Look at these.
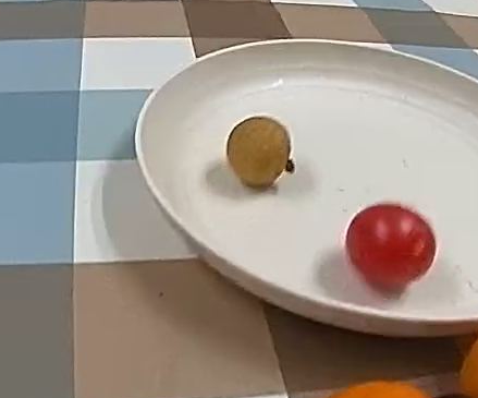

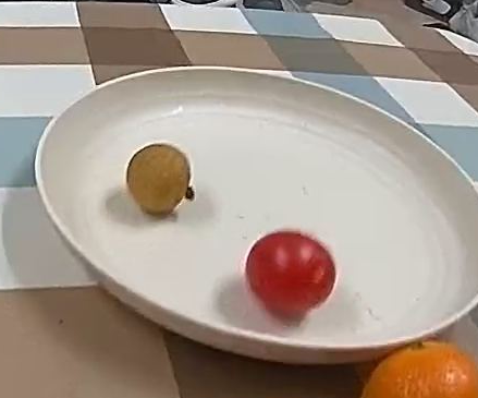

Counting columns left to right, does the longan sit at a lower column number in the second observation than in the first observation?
yes

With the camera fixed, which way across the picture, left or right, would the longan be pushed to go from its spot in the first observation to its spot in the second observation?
left

